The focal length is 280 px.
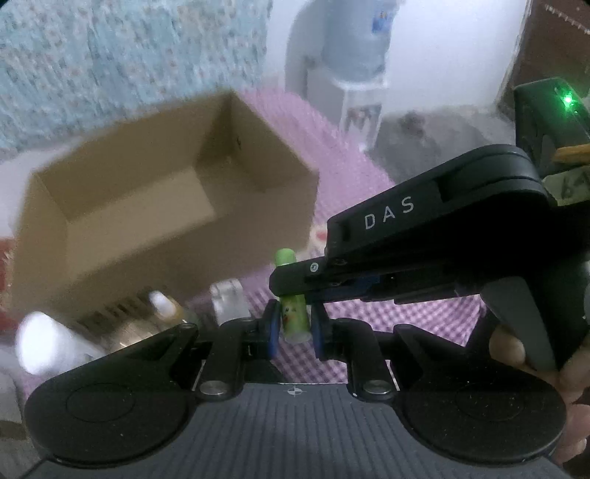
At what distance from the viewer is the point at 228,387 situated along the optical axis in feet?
0.201

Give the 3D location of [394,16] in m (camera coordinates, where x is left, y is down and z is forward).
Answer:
(-0.345, -0.814, 0.688)

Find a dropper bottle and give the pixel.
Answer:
(162, 301)

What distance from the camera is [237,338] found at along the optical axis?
3.51 inches

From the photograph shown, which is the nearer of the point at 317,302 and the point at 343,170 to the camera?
the point at 317,302

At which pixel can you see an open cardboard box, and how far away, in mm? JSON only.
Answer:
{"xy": [184, 254], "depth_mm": 187}

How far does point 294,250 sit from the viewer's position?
27.5 cm

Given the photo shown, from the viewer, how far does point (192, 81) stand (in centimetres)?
78.1

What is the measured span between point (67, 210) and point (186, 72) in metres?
0.708

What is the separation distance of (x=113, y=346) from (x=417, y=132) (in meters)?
1.653

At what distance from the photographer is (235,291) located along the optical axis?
218 mm

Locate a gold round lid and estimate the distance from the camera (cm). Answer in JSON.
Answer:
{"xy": [136, 331], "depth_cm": 20.2}

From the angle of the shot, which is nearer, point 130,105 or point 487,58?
point 130,105

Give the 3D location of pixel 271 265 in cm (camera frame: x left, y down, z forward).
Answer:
(2.6, 2.1, 27.5)

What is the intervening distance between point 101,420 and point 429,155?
1.512m

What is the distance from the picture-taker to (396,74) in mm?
1212

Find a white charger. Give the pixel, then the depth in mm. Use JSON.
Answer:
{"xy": [229, 299], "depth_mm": 213}

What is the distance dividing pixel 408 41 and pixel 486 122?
1.198 meters

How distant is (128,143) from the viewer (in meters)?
0.285

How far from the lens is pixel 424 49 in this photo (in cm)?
114.7

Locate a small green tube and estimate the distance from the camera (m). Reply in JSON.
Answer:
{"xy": [292, 316], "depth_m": 0.129}

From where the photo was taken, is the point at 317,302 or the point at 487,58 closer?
the point at 317,302

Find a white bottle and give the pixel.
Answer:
[44, 342]
